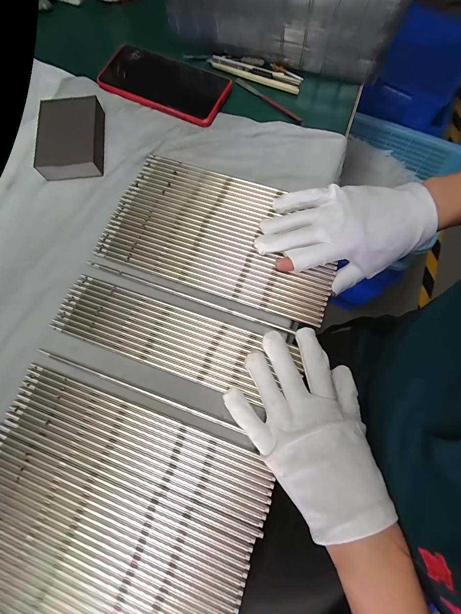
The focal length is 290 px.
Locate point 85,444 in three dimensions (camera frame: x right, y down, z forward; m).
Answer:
(-0.134, 0.127, 0.265)

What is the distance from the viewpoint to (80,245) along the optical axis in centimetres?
31.6

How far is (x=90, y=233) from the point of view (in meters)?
0.32

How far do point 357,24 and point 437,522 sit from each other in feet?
1.51

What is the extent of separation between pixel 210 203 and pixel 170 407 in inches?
8.78

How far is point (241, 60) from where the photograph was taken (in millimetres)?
379

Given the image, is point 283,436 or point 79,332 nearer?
point 283,436

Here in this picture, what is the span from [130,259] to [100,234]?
0.05 metres

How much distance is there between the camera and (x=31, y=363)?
0.29 metres

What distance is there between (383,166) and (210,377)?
70.5 centimetres

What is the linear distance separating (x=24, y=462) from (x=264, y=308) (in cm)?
26.6

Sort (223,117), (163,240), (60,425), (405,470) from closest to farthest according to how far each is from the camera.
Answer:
(405,470) → (60,425) → (163,240) → (223,117)

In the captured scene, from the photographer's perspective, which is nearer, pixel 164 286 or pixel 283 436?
pixel 283 436

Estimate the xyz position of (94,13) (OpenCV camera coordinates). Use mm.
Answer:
(-202, -436, 424)

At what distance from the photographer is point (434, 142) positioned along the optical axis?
644mm

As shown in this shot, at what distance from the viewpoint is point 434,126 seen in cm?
106.0

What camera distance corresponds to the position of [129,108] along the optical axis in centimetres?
36.4

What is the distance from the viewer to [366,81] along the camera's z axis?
36.2 centimetres

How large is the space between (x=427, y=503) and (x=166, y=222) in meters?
0.33

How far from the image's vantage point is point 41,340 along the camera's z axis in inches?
11.48

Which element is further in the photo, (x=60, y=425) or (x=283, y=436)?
(x=60, y=425)

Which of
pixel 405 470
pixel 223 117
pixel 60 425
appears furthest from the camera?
pixel 223 117

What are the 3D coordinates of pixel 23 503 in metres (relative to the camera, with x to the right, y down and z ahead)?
(-0.184, 0.174, 0.253)
